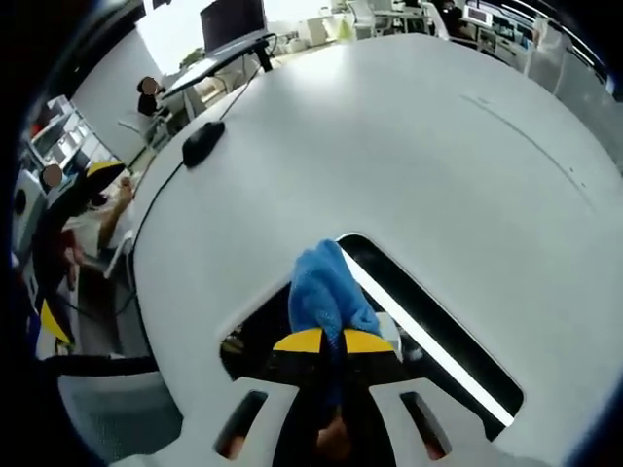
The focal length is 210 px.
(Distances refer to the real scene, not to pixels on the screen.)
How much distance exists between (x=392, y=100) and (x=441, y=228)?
20.6cm

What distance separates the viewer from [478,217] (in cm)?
14.3

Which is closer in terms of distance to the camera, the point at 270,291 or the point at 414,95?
the point at 270,291

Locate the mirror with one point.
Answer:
(428, 321)

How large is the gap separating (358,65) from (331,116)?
0.225 meters

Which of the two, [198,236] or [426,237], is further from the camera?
[198,236]

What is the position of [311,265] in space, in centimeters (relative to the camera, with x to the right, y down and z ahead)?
(-0.7, 1.7, 12.5)

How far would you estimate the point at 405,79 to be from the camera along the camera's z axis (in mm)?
260

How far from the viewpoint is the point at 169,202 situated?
249 millimetres

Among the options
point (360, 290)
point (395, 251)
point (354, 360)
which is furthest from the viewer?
point (395, 251)

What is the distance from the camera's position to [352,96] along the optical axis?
25.3 cm

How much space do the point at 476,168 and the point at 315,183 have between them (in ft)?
0.560

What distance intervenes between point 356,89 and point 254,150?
0.618 feet

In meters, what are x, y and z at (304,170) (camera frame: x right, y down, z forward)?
(-0.019, -0.069, 0.203)

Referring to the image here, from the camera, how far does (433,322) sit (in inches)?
4.64

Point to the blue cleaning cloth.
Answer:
(326, 287)

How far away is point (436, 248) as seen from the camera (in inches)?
5.60

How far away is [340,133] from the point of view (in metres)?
0.218

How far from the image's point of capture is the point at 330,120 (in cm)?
23.4
